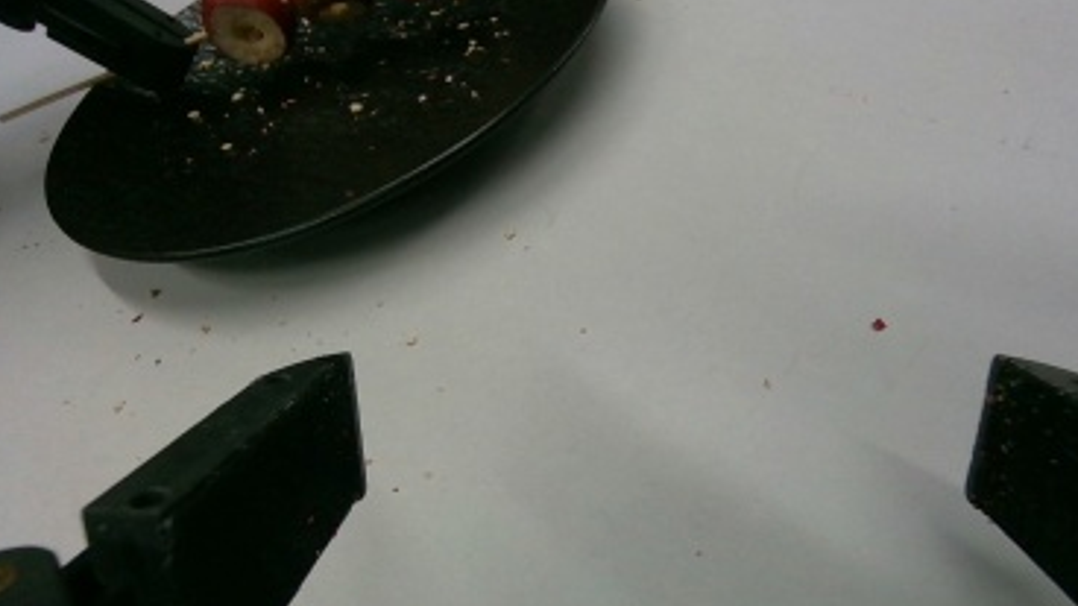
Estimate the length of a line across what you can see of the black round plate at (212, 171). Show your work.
True span ≈ 17.8 cm
Opposite edges: (50, 208), (589, 29)
Apparent span = √((589 - 50)² + (208 - 29)²) = 568 px
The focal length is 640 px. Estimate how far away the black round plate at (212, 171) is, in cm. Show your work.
Depth = focal length × true span / apparent span = 640 × 17.8 / 568 = 20.1 cm
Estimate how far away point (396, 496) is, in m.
0.135
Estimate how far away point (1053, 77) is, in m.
0.161
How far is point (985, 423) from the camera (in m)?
0.082
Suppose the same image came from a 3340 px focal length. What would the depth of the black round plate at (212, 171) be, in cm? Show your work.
Depth = focal length × true span / apparent span = 3340 × 17.8 / 568 = 104.7 cm
